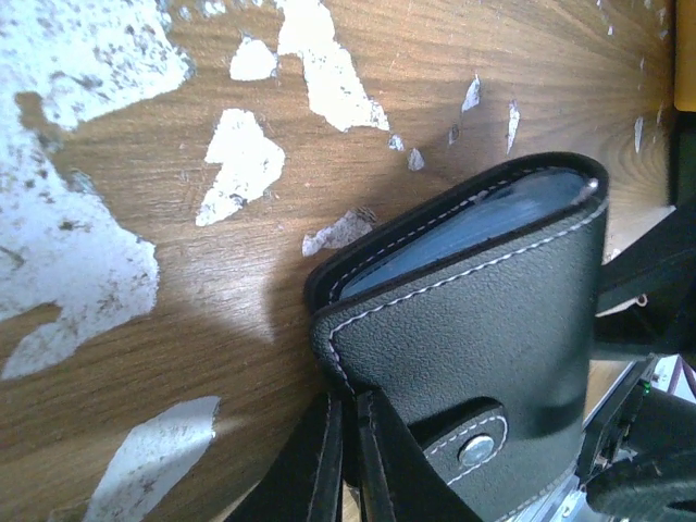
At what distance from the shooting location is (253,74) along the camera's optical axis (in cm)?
6.4

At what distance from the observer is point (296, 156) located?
0.073m

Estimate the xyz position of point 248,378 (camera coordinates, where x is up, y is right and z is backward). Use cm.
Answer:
(-2.1, -1.8, -7.9)

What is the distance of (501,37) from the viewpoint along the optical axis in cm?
10.6

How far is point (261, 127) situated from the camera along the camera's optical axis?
0.067 metres

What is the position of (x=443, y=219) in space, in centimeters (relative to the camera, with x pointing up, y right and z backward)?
(1.0, 2.0, -9.0)

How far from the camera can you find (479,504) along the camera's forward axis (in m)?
0.118

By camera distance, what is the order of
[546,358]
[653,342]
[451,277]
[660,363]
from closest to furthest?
[451,277]
[546,358]
[653,342]
[660,363]

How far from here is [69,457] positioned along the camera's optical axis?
0.060 metres

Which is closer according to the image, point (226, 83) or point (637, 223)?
point (226, 83)

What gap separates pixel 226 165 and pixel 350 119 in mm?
27

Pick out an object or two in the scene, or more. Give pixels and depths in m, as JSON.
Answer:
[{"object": "ragged white scraps", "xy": [77, 261], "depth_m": 0.054}, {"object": "black grained card holder", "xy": [488, 326], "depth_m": 0.089}]

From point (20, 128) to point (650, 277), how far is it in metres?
0.152

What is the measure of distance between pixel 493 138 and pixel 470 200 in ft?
0.112

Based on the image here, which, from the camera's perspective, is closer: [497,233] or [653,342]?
[497,233]

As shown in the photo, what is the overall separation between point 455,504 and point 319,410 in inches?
1.34

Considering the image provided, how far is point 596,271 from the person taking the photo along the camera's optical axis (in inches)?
3.73

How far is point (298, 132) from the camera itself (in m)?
0.072
